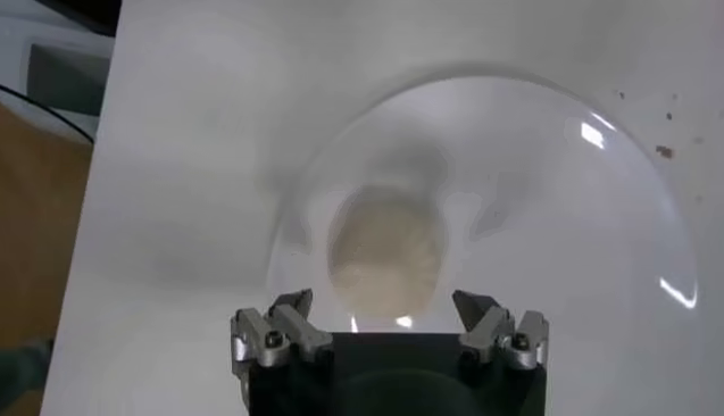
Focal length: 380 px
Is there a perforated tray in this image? no
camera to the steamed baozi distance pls 0.28 m.
